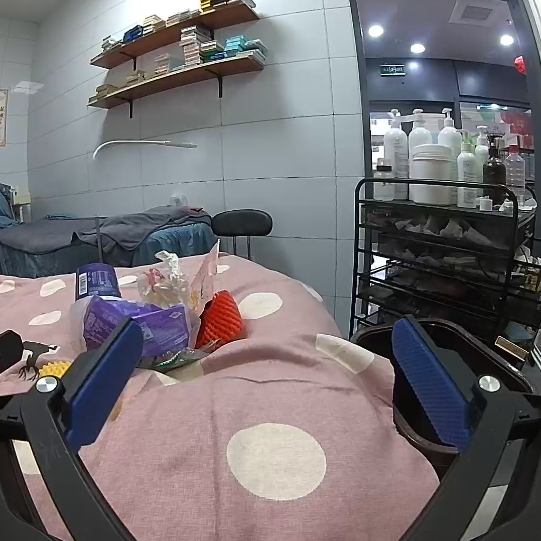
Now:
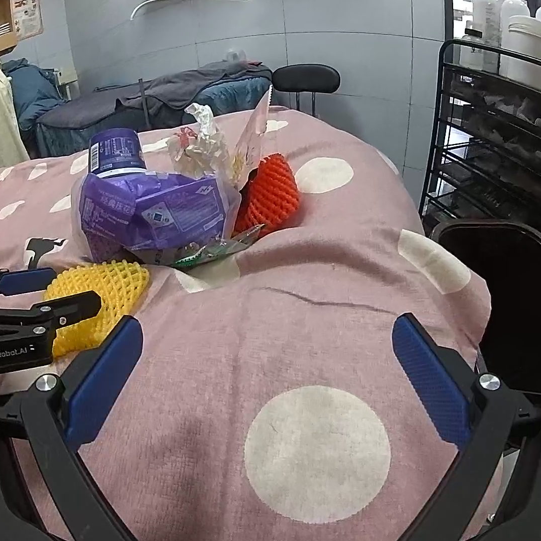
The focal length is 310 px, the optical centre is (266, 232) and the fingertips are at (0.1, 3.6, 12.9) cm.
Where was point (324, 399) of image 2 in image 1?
[273, 430]
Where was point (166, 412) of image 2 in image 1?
[169, 444]
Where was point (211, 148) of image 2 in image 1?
[180, 285]
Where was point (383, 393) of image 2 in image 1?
[312, 424]
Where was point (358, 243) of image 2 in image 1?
[285, 344]
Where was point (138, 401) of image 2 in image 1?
[147, 441]
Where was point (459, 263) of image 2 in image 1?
[364, 351]
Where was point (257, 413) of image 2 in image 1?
[230, 437]
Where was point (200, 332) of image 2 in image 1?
[183, 403]
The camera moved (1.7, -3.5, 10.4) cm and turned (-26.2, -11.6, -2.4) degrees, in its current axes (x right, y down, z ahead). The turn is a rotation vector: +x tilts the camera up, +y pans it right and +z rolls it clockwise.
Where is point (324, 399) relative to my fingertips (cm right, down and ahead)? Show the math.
Same point in image 1: (273, 430)
Lens distortion: too large to triangulate
Depth by eye ≈ 13.5 cm
Right of the camera ≈ 2.9 cm
Down from the camera ≈ 8.2 cm
Offset = (right, down, depth) - fingertips = (2.9, 8.2, 13.5) - (0.1, 3.6, 12.9) = (2.8, 4.6, 0.6) cm
Between the fingers? no
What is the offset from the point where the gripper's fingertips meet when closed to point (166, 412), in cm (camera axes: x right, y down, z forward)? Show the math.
Same point in image 1: (169, 444)
Lens distortion: too large to triangulate
Depth by eye ≈ 12.7 cm
Right of the camera ≈ -4.9 cm
Down from the camera ≈ 8.8 cm
Offset = (right, down, depth) - fingertips = (-4.9, 8.8, 12.7) - (0.1, 3.6, 12.9) = (-5.0, 5.2, -0.2) cm
Between the fingers? no
